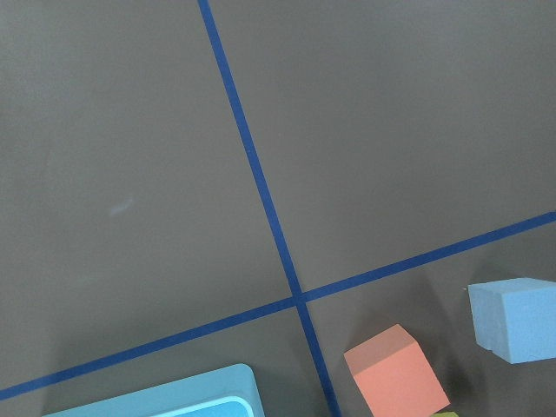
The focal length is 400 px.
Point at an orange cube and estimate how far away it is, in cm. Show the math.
Location: (395, 369)
Opposite edges: (363, 397), (427, 361)
Size in pixels = √((427 − 363)² + (397 − 361)²) = 73 px
Real size ≈ 6.0 cm
Depth = focal length × real size / size in pixels = 400 × 6.0 / 73 = 32.9 cm
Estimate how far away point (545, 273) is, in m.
0.40
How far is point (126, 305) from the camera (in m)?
0.40
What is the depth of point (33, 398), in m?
0.39
